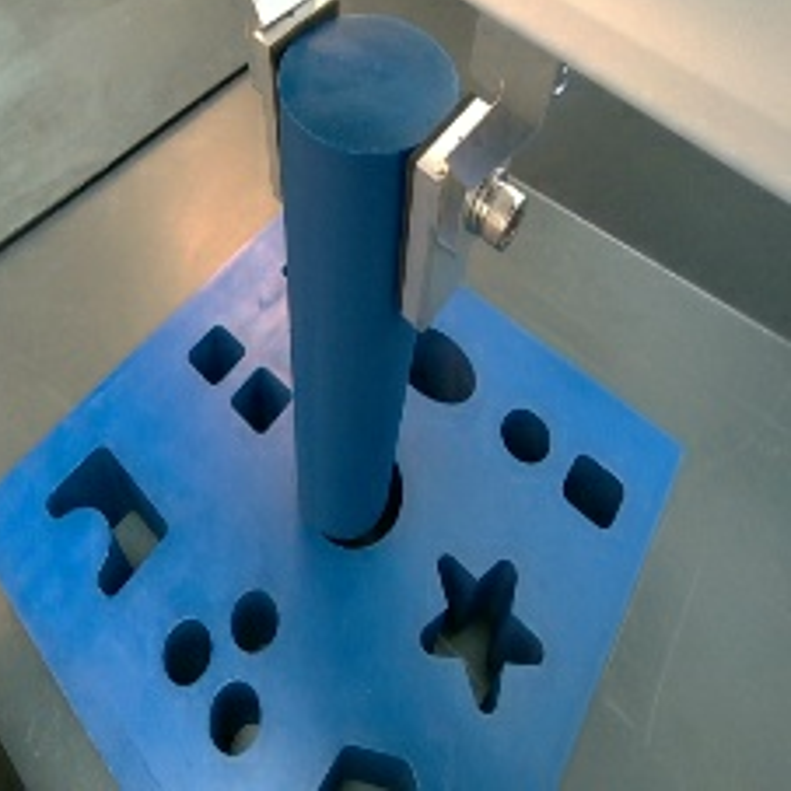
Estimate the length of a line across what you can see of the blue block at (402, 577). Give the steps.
True size ≈ 24.8 cm
Opposite edges: (38, 444), (607, 653)
Size in pixels = √((607 - 38)² + (653 - 444)²) = 606 px
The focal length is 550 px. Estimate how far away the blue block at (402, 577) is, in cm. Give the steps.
Distance from the camera = focal length · true size / size in pixels = 550 · 24.8 / 606 = 22.5 cm
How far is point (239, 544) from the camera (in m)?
0.23
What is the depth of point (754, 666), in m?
0.25
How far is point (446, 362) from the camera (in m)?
0.29
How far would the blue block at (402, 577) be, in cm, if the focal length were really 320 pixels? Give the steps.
Distance from the camera = focal length · true size / size in pixels = 320 · 24.8 / 606 = 13.1 cm
